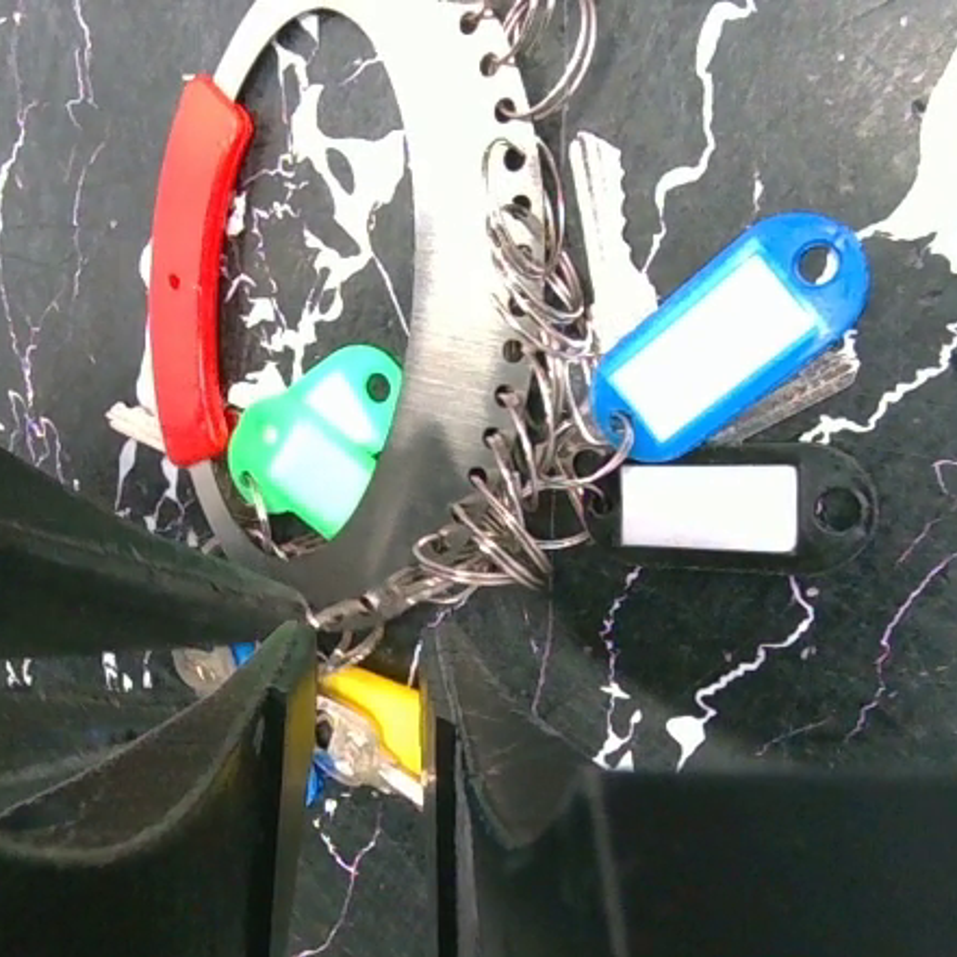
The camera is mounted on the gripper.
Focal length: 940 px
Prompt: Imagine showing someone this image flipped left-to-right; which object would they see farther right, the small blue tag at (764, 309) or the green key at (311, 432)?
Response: the green key

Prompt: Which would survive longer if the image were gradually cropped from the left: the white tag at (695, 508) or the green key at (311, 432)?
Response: the white tag

